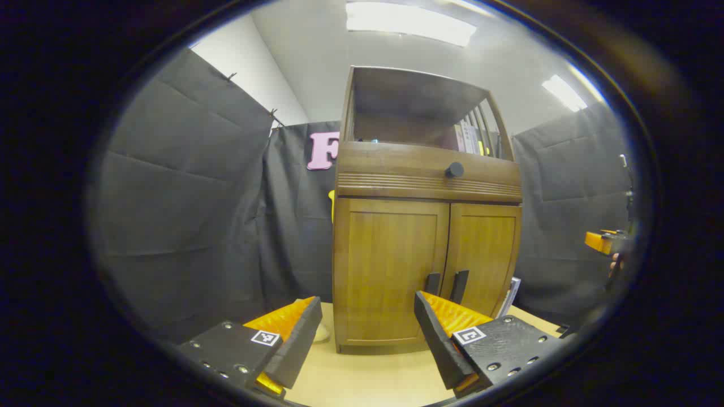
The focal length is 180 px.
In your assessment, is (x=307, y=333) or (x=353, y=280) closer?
(x=307, y=333)

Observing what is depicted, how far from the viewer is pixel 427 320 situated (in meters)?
0.09

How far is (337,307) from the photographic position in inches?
13.48

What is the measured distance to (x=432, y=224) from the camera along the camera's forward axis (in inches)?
14.34

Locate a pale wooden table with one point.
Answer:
(367, 378)

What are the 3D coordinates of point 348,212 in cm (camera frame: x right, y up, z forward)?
(-2.6, -1.5, 35.7)

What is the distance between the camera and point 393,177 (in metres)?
0.36

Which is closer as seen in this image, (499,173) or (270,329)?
(270,329)

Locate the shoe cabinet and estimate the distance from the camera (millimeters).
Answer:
(427, 225), 364 millimeters

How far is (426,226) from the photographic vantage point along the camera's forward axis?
1.192 ft

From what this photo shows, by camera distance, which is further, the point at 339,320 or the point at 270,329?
the point at 339,320

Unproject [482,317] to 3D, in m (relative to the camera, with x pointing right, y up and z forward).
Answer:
(0.075, -0.078, 0.071)

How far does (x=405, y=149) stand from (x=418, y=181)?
8.6cm

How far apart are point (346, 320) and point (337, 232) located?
244 mm

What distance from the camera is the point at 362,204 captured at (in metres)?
0.36

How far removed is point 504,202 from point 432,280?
0.30 m

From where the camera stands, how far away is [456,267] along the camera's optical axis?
35.6cm

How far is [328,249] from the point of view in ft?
2.99

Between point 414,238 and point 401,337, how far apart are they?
305 mm
